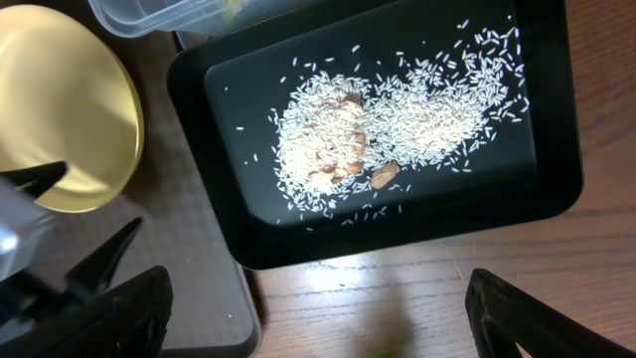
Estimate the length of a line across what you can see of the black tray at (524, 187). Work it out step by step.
Physical size ~ 27.4 cm
Edge pixels: (193, 154), (571, 83)
Size in the image = sqrt((571 - 193)**2 + (154 - 83)**2) = 385 px
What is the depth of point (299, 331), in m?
0.339
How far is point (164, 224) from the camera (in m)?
0.327
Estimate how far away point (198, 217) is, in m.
0.318
